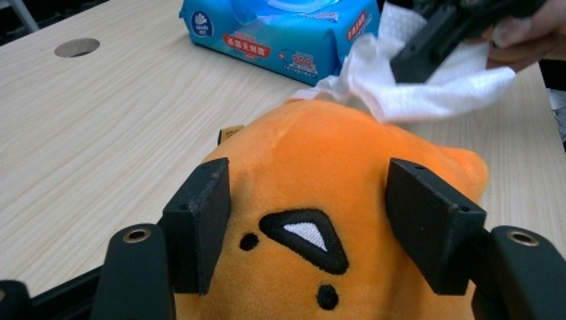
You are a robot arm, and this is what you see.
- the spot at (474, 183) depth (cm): 13.9
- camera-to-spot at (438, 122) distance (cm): 26.7
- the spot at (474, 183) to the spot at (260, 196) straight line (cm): 10.8
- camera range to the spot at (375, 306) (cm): 8.4
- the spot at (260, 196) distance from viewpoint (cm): 9.7
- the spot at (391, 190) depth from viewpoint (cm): 9.6
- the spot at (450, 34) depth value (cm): 14.4
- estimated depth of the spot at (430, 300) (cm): 8.8
